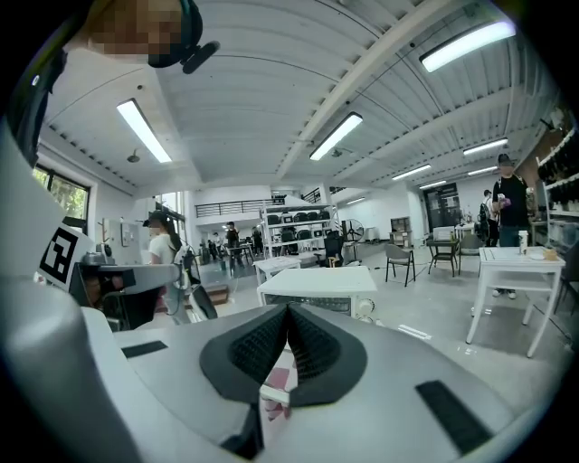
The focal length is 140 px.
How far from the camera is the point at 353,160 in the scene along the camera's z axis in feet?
10.31

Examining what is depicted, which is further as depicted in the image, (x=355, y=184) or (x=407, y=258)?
(x=355, y=184)

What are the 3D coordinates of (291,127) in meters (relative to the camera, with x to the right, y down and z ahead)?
(0.029, -1.742, 1.856)

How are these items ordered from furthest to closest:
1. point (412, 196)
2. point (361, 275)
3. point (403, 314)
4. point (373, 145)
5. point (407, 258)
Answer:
point (412, 196)
point (373, 145)
point (407, 258)
point (403, 314)
point (361, 275)

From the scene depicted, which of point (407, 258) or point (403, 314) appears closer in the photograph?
point (403, 314)

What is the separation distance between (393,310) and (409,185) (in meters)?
5.09

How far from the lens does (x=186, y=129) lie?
1.36 meters

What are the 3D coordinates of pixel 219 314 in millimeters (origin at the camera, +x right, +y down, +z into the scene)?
(-1202, 1361, 1963)

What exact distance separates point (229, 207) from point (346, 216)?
4.18 metres

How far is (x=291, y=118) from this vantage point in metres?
1.68

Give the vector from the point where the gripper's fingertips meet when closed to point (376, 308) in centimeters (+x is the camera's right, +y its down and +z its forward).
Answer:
(26.6, 16.9, 22.7)

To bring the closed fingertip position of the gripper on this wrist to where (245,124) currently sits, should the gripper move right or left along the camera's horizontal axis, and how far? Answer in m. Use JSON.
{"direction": "left", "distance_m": 0.650}

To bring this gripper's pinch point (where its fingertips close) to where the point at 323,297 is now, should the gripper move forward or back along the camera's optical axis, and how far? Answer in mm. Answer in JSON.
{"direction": "forward", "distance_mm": 294}

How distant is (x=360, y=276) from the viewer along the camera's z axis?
0.46 m

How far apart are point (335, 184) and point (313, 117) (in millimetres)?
2692

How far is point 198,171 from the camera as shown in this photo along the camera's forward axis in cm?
245.6

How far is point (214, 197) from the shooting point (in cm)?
408.1

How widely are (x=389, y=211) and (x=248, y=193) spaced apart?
524.9cm

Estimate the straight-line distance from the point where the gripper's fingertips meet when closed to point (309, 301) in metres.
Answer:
0.36

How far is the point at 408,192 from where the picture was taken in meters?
4.13

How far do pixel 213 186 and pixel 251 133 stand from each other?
168.8 centimetres

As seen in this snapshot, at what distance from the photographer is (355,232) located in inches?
158.57

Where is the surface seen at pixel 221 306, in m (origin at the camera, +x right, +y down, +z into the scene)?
(-1.303, 1.359, 2.236)

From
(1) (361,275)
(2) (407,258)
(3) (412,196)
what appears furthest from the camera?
(3) (412,196)

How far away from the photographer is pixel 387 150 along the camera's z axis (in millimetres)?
2435

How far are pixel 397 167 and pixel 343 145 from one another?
2.47 m

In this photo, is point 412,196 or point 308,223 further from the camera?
point 412,196
